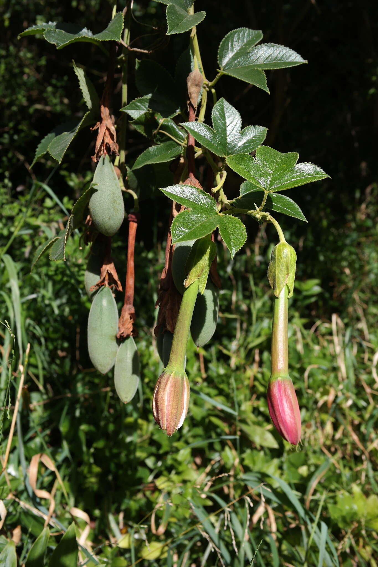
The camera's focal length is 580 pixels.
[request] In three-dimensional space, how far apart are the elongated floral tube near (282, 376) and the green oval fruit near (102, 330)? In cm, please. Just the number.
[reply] 15.2
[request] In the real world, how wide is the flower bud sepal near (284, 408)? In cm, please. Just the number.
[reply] 1.8
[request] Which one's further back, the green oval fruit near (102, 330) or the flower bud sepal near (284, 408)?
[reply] green oval fruit
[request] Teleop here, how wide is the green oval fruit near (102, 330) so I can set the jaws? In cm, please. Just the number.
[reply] 2.3
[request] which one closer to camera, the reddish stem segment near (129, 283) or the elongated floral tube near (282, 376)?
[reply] elongated floral tube
